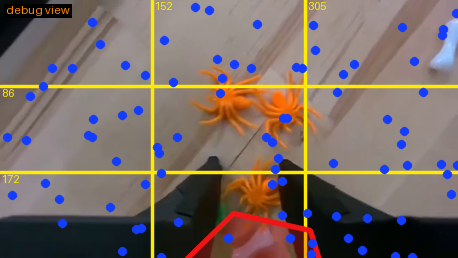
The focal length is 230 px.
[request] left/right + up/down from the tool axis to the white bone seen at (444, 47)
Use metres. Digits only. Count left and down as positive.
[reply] (-0.086, -0.055)
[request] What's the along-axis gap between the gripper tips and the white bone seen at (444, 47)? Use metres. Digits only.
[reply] 0.014
